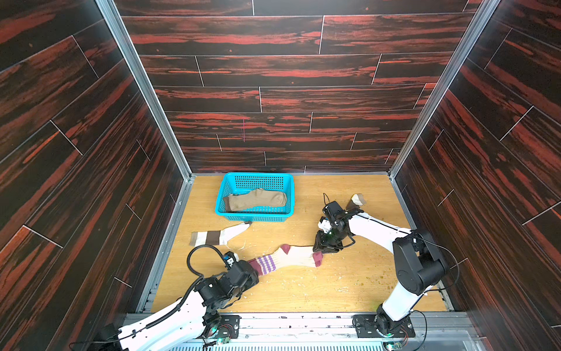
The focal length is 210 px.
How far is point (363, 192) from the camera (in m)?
1.142
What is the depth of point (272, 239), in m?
0.978
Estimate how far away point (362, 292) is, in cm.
83.1
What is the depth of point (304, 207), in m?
1.079
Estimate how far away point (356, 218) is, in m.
0.651
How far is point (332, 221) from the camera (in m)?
0.783
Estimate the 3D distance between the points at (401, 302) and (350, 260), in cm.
34.4
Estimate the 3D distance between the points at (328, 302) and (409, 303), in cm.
32.4
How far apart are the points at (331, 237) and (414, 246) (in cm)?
29.9
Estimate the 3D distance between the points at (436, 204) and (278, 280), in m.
0.737
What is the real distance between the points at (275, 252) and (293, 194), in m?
0.276
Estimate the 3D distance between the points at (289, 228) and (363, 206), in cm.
39.2
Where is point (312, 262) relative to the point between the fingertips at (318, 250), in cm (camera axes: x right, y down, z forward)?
-2.8, 4.5, -1.5
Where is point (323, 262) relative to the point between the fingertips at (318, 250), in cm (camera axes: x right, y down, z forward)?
2.1, 5.2, 0.5
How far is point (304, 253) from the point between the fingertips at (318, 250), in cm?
5.8
